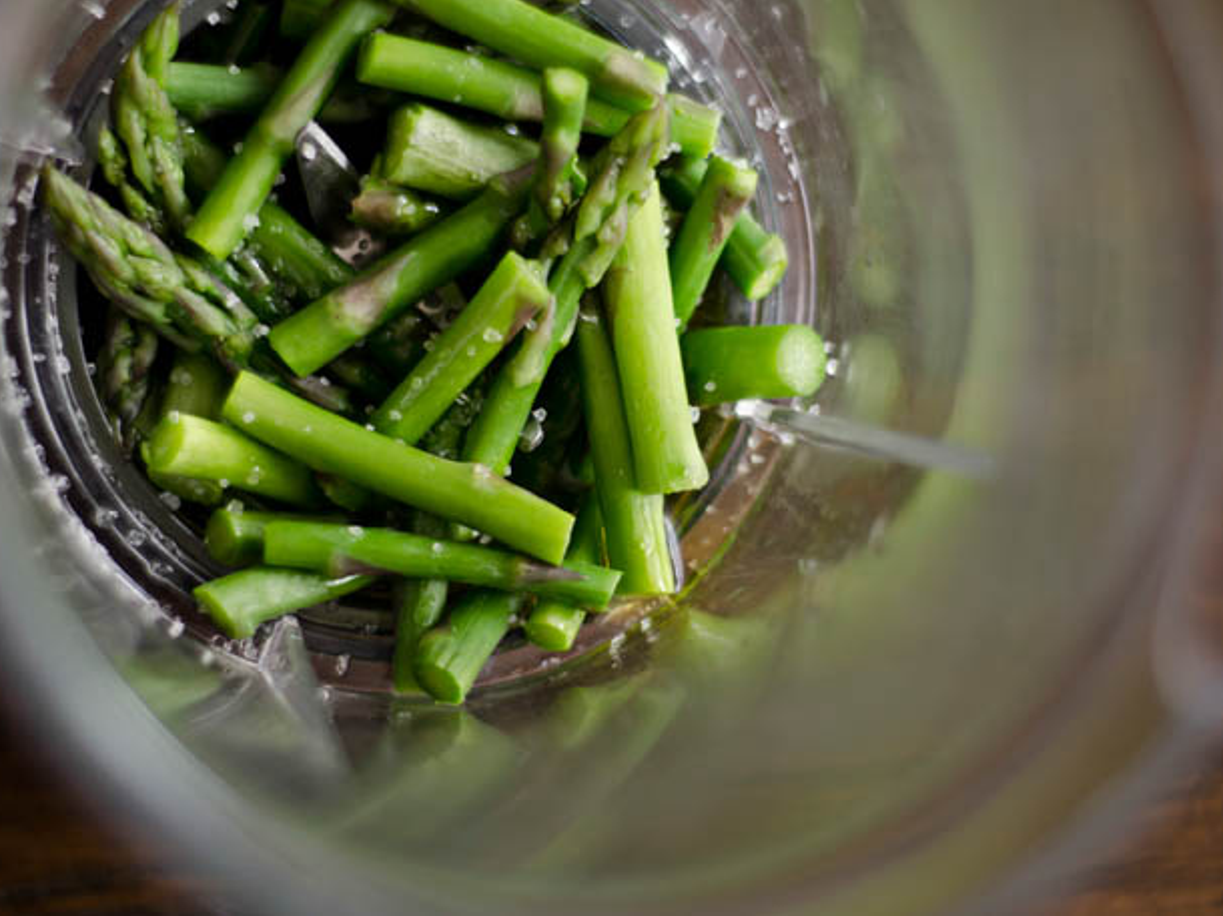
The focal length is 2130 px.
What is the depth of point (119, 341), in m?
0.235
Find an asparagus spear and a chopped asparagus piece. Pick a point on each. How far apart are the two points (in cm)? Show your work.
Asparagus spear: at (566, 285), depth: about 23.3 cm
Chopped asparagus piece: at (426, 560), depth: about 23.3 cm
Offset in the image plane: about 3.4 cm
Depth offset = 23.3 - 23.3 = 0.0 cm
Straight-line distance = sqrt(offset in the image plane^2 + depth offset^2) = sqrt(3.4^2 + 0.0^2) = 3.4 cm
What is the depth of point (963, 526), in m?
0.226
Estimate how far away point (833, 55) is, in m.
0.248
